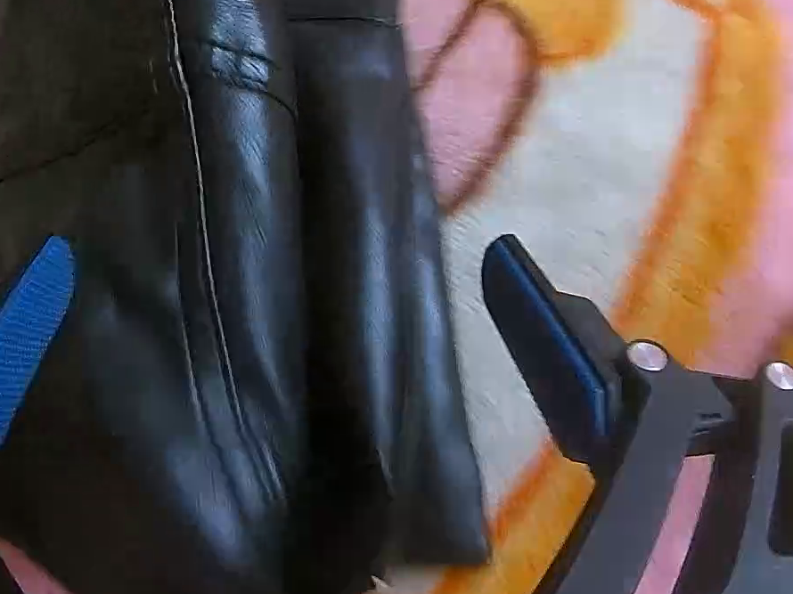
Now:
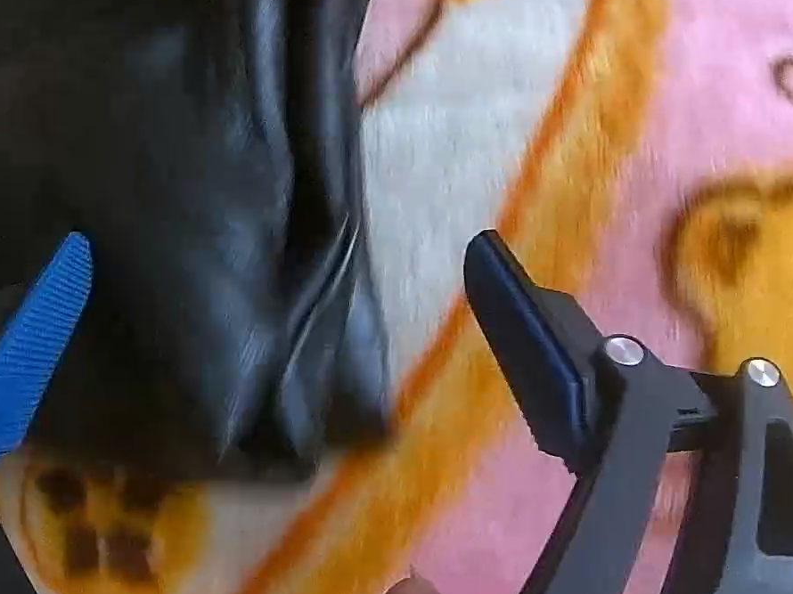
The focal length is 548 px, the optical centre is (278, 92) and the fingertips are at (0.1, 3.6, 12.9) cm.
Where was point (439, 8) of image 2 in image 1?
[534, 79]
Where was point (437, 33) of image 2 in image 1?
[534, 113]
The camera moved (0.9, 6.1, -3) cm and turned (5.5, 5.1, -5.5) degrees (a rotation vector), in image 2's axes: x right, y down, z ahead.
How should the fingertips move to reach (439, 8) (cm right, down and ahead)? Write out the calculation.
In image 1: (534, 79)
Lens distortion: significant, but it mostly cancels in the depth
Without the rotation = (534, 79) rotated by (-5.5, -5.1, 5.5) degrees = (475, 153)
Disparity in y = 153 - 8 = 145 px
Pixels from centre = 153 - 92 = 61 px
Depth = (focal length * move down - pixels from centre * move ahead) / disparity = (548 * 6.1 - 61 * (-3)) / 145 = (3342.8 - (-183)) / 145 = 3525.8 / 145 = 24.3 cm
Right of the camera ~ 7.5 cm
Down from the camera ~ -3.9 cm
From the fingertips = (right, down, depth) - fingertips = (7.5, -3.9, 24.3) - (0.1, 3.6, 12.9) = (7.4, -7.5, 11.4) cm
If I closed now, would that point be between the fingertips? no
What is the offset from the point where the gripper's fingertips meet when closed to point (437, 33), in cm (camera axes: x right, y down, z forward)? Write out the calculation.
In image 1: (534, 113)
Lens distortion: significant, but it mostly cancels in the depth
Without the rotation = (534, 113) rotated by (-5.5, -5.1, 5.5) degrees = (474, 186)
Disparity in y = 186 - 33 = 153 px
Pixels from centre = 186 - 92 = 94 px
Depth = (focal length * move down - pixels from centre * move ahead) / disparity = (548 * 6.1 - 94 * (-3)) / 153 = (3342.8 - (-282)) / 153 = 3624.8 / 153 = 23.7 cm
Right of the camera ~ 7.2 cm
Down from the camera ~ -2.7 cm
From the fingertips = (right, down, depth) - fingertips = (7.2, -2.7, 23.7) - (0.1, 3.6, 12.9) = (7.1, -6.3, 10.8) cm
If I closed now, would that point be between the fingertips? no
